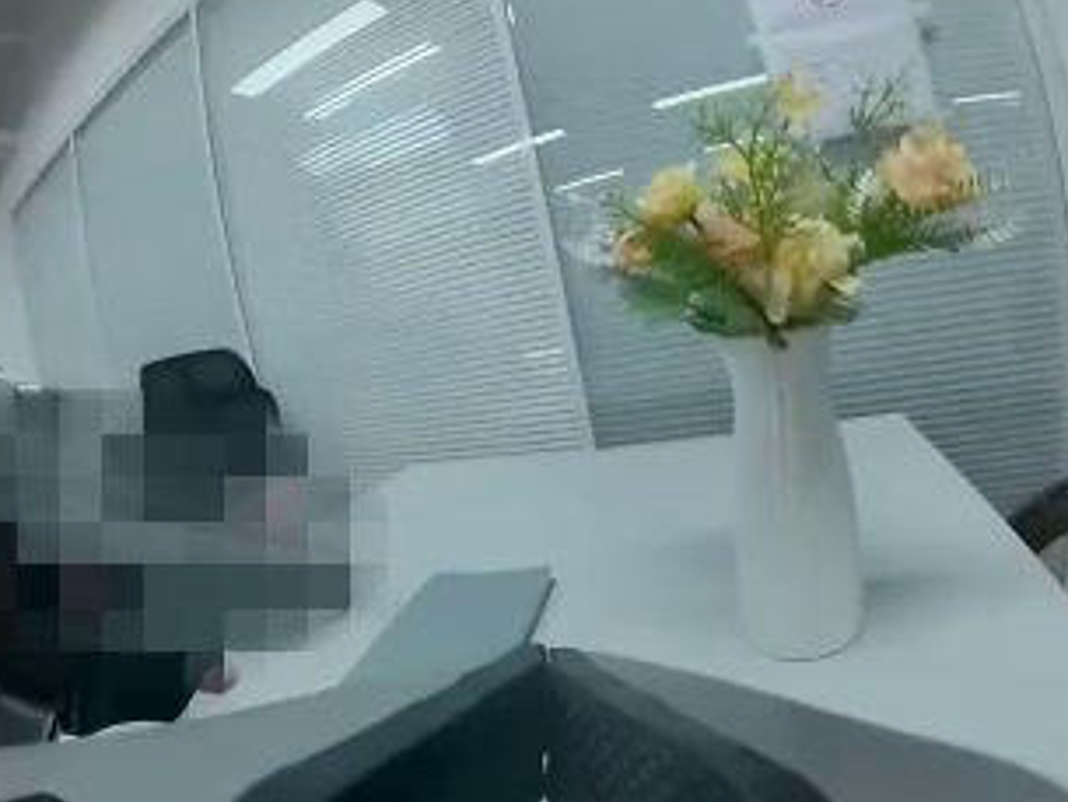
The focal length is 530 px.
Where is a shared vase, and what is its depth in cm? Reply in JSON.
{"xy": [800, 502], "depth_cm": 31.3}
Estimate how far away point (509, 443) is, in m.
1.27
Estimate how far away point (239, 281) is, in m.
1.48
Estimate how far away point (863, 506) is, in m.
0.52
